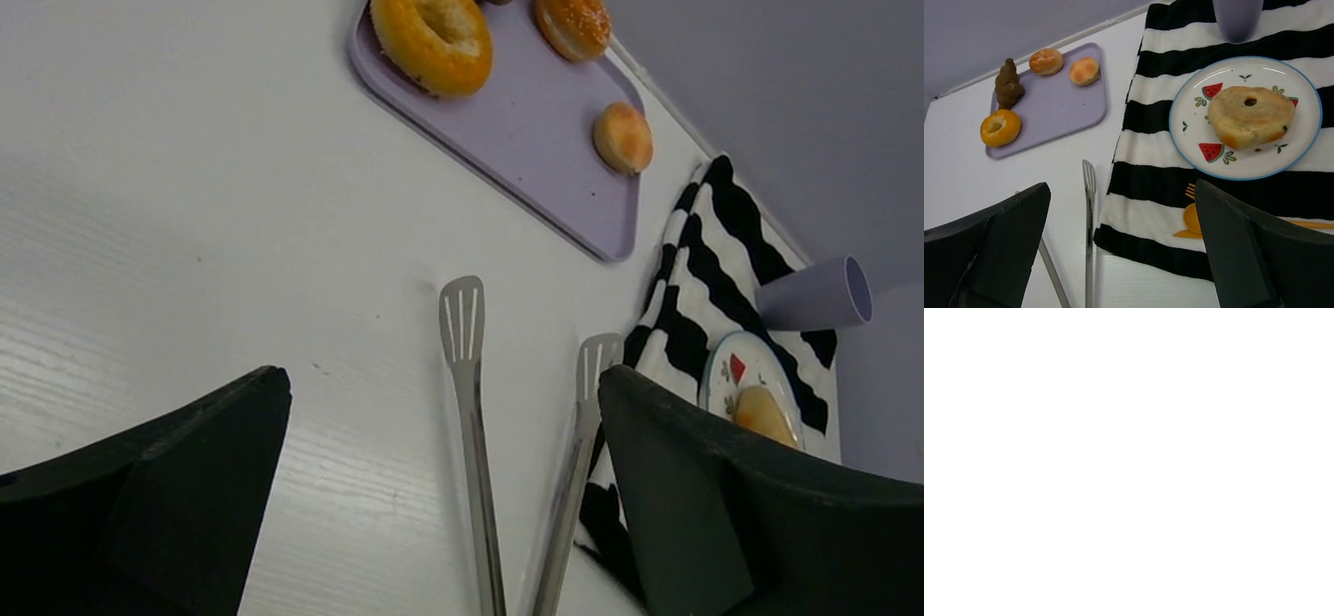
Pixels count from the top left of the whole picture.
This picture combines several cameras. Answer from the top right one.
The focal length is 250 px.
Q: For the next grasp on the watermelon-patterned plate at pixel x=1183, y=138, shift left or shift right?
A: right
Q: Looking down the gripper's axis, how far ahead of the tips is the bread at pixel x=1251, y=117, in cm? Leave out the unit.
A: 16.2
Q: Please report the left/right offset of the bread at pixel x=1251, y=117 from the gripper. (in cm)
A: 16.0 to the right
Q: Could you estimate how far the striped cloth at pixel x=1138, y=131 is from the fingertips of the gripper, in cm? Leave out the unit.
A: 28.4
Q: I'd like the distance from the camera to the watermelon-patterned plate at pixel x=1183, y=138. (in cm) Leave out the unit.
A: 39.1
